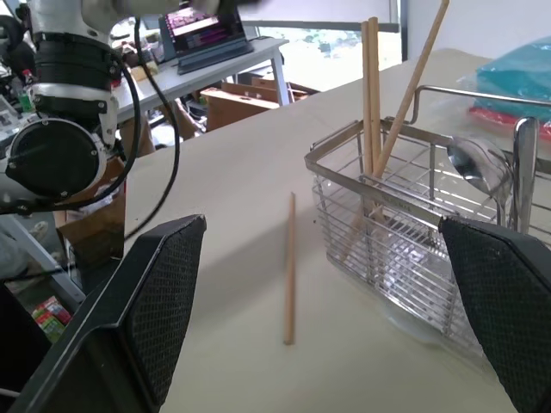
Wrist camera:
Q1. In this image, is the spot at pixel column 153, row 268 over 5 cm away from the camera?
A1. Yep.

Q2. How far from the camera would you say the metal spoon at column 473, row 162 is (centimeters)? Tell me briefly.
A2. Close to 20.8 cm.

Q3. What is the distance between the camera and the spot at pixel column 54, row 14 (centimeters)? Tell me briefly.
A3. Around 26.2 cm.

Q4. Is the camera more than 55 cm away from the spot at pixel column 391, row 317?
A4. Nope.

